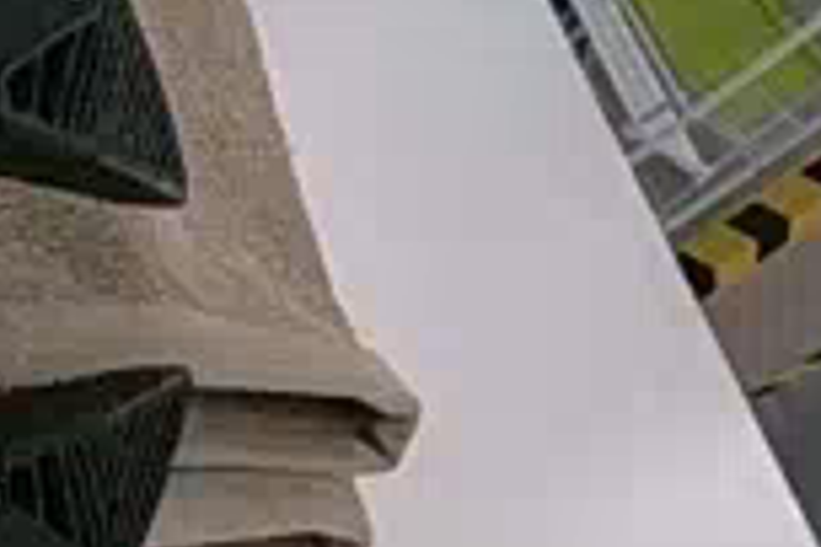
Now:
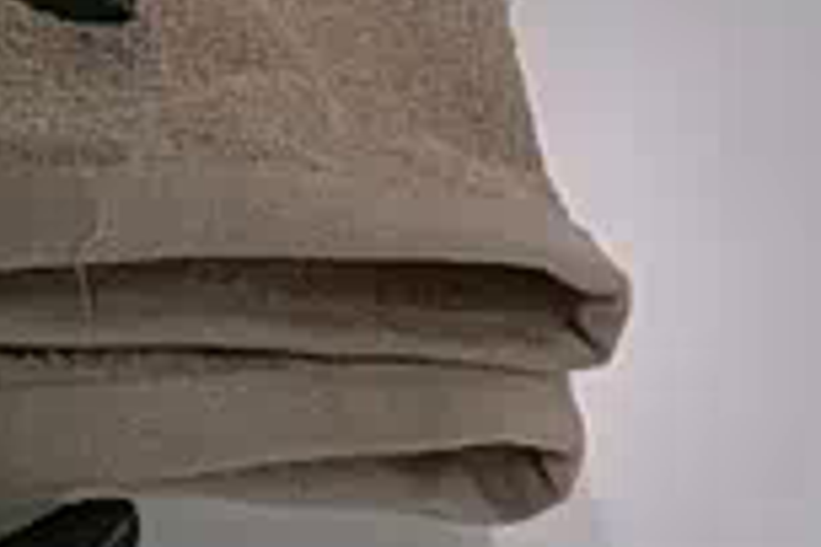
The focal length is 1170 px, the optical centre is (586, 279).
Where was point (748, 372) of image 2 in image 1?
[375, 212]
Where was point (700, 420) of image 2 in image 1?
[342, 232]
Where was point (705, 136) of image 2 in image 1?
[340, 54]
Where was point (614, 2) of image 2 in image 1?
out of view
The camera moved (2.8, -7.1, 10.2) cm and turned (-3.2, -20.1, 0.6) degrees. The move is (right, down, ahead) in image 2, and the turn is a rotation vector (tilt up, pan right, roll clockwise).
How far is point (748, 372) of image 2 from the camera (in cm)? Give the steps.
Same point in image 1: (375, 212)
Lens distortion: small
Corrected for the turn = (375, 212) rotated by (3.2, 20.1, -0.6) degrees = (789, 146)
Shift in y = 146 − 372 = -226 px
Pixels from centre = 146 − 279 = -133 px
Depth = (focal length × move down − pixels from centre × move ahead) ÷ shift = (1170 × (-7.1) − (-133) × 10.2) ÷ (-226) = (-8307 − (-1356.6)) ÷ (-226) = -6950.4 ÷ (-226) = 30.8 cm
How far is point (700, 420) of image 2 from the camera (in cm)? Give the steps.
Same point in image 1: (342, 232)
Lens distortion: small
Corrected for the turn = (342, 232) rotated by (3.2, 20.1, -0.6) degrees = (756, 167)
Shift in y = 167 − 420 = -253 px
Pixels from centre = 167 − 279 = -112 px
Depth = (focal length × move down − pixels from centre × move ahead) ÷ shift = (1170 × (-7.1) − (-112) × 10.2) ÷ (-253) = (-8307 − (-1142.4)) ÷ (-253) = -7164.6 ÷ (-253) = 28.3 cm
